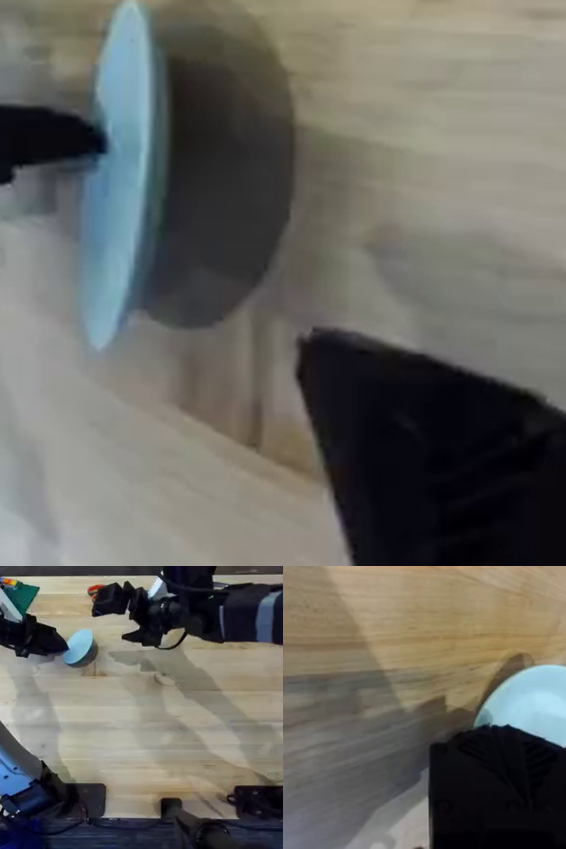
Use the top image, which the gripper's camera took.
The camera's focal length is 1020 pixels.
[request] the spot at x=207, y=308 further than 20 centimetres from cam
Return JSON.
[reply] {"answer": true}
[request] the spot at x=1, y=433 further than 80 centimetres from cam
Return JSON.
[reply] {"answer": false}
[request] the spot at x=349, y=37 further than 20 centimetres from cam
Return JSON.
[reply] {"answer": true}
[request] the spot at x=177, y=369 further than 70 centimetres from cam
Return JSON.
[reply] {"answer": false}
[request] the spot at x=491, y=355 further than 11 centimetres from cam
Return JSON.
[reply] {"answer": true}
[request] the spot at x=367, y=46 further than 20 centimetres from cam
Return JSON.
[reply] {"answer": true}
